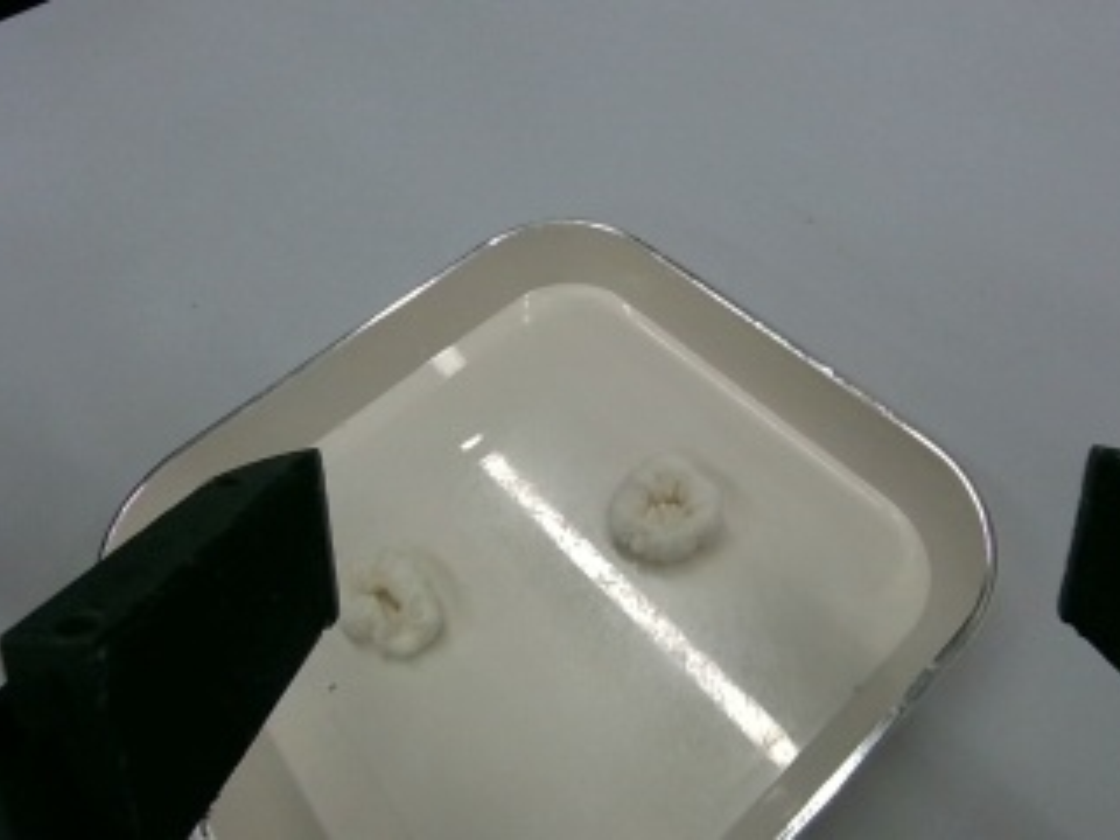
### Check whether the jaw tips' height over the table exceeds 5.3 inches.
no

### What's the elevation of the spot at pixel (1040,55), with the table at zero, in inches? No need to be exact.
Its height is 0 inches.

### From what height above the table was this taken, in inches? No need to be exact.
It's 6 inches up.

